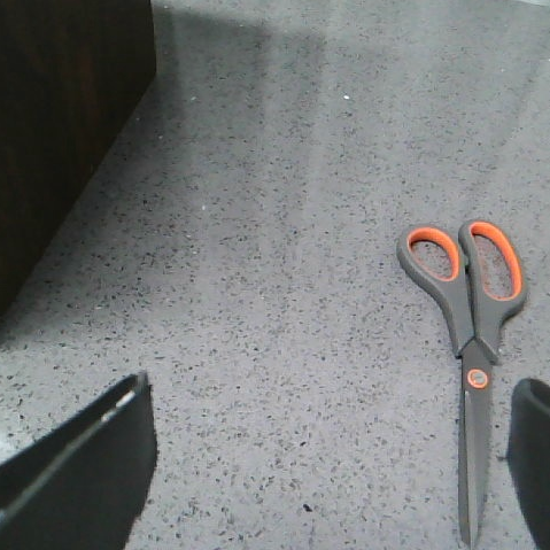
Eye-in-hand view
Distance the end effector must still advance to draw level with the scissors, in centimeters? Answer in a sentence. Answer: The forward distance from the fingertips along the approach axis to the scissors is 19.1 centimetres.
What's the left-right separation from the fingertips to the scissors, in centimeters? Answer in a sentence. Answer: The side-to-side move that centers the gripper on the scissors is 7.7 centimetres to the right.
